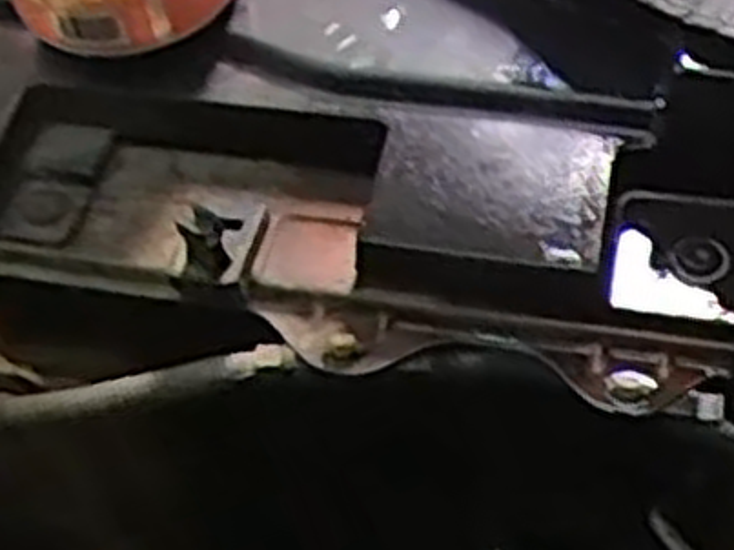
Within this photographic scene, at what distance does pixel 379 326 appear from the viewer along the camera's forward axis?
522mm

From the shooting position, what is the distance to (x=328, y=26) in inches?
22.28

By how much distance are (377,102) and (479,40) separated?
0.052 metres

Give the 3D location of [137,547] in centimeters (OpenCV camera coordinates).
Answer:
(-10.2, 12.2, 62.9)

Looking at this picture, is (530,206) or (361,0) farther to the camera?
(361,0)

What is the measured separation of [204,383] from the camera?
52.4cm

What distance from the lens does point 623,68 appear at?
0.536 meters

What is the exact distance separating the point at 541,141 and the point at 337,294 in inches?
3.92

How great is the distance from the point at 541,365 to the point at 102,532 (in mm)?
228

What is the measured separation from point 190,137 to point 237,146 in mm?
21

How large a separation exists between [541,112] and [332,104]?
0.277 feet

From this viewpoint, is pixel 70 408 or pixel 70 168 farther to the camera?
pixel 70 168

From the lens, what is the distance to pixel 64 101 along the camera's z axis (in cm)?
57.6

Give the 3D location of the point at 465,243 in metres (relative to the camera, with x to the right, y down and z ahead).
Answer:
(0.037, -0.012, 0.510)

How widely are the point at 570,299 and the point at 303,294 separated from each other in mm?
102

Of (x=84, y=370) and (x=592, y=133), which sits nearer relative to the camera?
(x=592, y=133)

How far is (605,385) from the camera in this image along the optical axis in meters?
0.506

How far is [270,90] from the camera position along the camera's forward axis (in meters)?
0.558

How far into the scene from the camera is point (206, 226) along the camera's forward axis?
510mm

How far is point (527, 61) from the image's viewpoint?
21.58 inches

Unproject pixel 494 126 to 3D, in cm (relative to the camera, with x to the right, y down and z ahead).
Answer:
(5.0, -5.9, 53.5)
